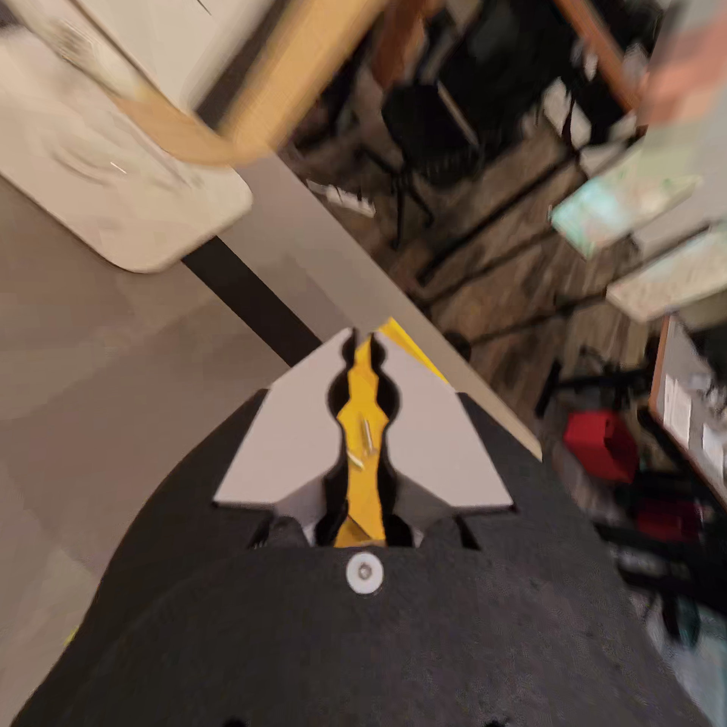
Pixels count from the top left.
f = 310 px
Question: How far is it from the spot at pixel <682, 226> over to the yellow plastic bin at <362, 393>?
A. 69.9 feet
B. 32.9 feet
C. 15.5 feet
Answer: C

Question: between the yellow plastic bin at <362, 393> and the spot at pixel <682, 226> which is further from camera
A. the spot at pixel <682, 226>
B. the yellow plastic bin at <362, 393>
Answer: A

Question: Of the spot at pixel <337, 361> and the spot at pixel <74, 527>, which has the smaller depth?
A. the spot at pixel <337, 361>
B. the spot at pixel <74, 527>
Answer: A

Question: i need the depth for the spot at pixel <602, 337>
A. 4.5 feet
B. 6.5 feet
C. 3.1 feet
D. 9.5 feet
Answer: D

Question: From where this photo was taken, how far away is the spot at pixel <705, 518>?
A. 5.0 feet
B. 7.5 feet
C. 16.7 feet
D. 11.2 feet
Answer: B

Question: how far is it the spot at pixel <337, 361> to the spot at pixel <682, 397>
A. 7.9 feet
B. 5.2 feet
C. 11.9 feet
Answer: A

